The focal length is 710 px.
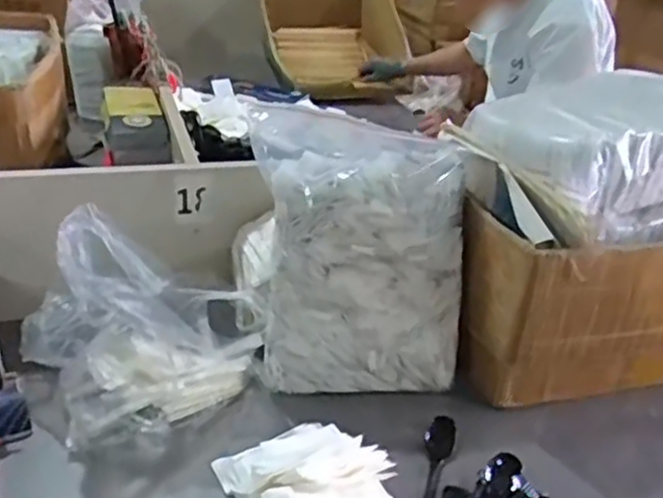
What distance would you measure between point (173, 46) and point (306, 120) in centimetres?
174.6

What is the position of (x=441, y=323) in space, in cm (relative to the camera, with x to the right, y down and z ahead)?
(12.9, 8.7, 82.8)

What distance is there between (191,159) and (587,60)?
81.7 cm

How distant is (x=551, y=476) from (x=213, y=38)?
75.61 inches

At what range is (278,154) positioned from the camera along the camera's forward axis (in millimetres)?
821

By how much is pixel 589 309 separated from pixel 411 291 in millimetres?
202

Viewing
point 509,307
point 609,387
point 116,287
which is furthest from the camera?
point 609,387

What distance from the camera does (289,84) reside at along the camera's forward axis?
6.214 feet

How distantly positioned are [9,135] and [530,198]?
71.1cm

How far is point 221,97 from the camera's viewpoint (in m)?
1.720

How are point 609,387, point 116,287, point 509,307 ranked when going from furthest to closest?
point 609,387 → point 509,307 → point 116,287

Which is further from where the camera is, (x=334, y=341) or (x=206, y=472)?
(x=334, y=341)

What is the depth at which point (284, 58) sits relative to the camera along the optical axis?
2.185 m

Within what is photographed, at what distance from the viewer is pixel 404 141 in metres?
0.848

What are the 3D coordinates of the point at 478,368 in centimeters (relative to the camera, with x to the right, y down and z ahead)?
(17.9, 14.5, 85.4)

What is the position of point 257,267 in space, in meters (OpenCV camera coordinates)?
(-0.092, 0.023, 0.888)

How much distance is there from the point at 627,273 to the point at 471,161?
0.736 ft

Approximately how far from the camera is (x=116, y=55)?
143.3 cm

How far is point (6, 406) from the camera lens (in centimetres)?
75.6

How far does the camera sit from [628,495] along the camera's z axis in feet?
2.445

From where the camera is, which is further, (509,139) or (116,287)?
(509,139)

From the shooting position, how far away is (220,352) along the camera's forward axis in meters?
0.823
